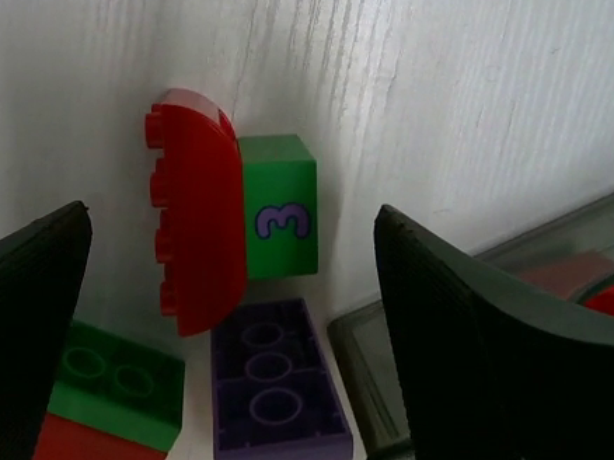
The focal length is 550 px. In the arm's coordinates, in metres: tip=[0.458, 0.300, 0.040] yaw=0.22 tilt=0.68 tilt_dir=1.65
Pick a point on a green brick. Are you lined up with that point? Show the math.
Green brick: at (278, 164)
Spot straight below the gripper: (229, 216)
Offset right in the image ≈ 0.012 m
Offset up in the image ≈ 0.016 m
Image right, in the arm's axes = (cos(yaw), sin(yaw)) = (cos(0.22), sin(0.22)) = (0.976, 0.218)
Image up, in the arm's axes = (-sin(yaw), cos(yaw)) = (-0.218, 0.976)
Move = offset right * image right + offset up * image up = 0.012 * (0.976, 0.218) + 0.016 * (-0.218, 0.976) = (0.008, 0.018) m
New position = tip + move = (0.458, 0.300) + (0.008, 0.018) = (0.466, 0.318) m
Distance to move = sqrt(0.008^2 + 0.018^2) = 0.01970 m
Lined up (within 0.02 m)? 0.01970 < 0.02, so yes
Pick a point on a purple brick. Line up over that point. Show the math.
Purple brick: at (282, 424)
Spot straight below the gripper: (229, 216)
Offset right in the image ≈ 0.010 m
Offset up in the image ≈ -0.042 m
Image right, in the arm's axes = (cos(yaw), sin(yaw)) = (cos(0.22), sin(0.22)) = (0.976, 0.218)
Image up, in the arm's axes = (-sin(yaw), cos(yaw)) = (-0.218, 0.976)
Move = offset right * image right + offset up * image up = 0.010 * (0.976, 0.218) + (-0.042) * (-0.218, 0.976) = (0.019, -0.039) m
New position = tip + move = (0.458, 0.300) + (0.019, -0.039) = (0.477, 0.261) m
Distance to move = sqrt(0.019^2 + (-0.039)^2) = 0.043 m
Lined up already (within 0.02 m)? 0.043 >= 0.02, so no
